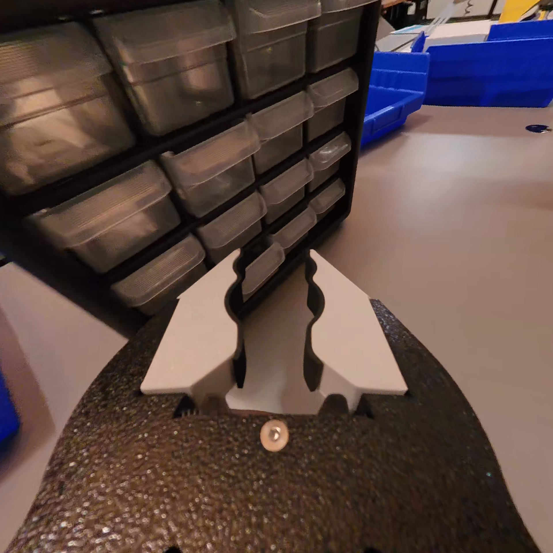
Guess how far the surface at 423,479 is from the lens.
about 4.4 cm

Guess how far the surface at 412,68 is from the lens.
about 41.7 cm

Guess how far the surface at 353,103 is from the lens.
about 20.3 cm

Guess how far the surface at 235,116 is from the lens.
about 13.2 cm

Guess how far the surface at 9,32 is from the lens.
about 6.6 cm

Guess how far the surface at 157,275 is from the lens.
about 13.8 cm

